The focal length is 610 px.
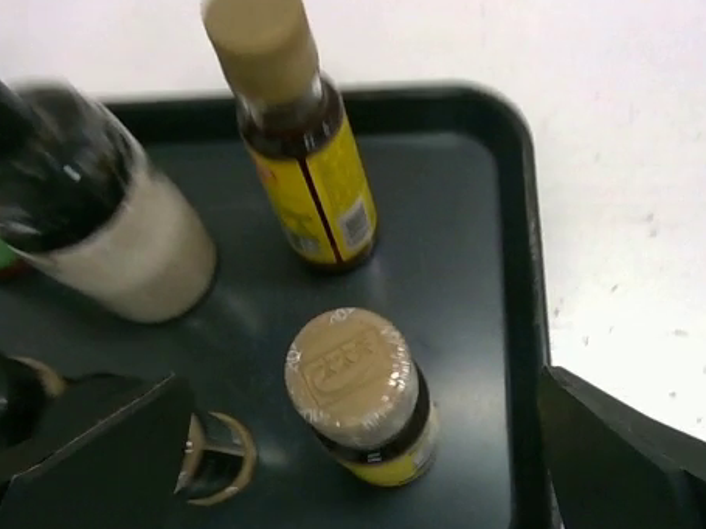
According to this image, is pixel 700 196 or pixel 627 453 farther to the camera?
pixel 700 196

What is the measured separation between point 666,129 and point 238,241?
0.229 metres

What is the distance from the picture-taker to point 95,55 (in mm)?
371

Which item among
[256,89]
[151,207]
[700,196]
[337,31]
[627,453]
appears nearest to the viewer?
[627,453]

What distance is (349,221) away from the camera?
261mm

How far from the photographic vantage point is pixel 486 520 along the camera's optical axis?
0.254 meters

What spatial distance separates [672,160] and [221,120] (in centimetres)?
23.4

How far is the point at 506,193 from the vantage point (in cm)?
30.5

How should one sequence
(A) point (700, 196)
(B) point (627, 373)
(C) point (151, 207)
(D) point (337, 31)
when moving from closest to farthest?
(C) point (151, 207) → (B) point (627, 373) → (A) point (700, 196) → (D) point (337, 31)

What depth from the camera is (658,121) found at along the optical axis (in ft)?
1.033

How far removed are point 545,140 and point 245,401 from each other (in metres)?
0.201

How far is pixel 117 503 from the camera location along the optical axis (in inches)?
4.26

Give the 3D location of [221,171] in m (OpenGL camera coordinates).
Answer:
(-0.070, 0.049, -0.333)

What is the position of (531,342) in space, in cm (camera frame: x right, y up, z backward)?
(7.9, -3.4, -26.4)

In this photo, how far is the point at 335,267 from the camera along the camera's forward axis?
29.4 centimetres

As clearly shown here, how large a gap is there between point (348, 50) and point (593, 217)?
164mm

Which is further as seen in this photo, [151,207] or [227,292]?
[227,292]

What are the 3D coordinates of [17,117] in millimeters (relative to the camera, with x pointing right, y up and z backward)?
(-104, 46, -197)

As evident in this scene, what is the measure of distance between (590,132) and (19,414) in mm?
285

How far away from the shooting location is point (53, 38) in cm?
37.9

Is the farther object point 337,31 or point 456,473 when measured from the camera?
point 337,31

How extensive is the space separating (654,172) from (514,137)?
7.6 cm

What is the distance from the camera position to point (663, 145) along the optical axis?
0.310 meters
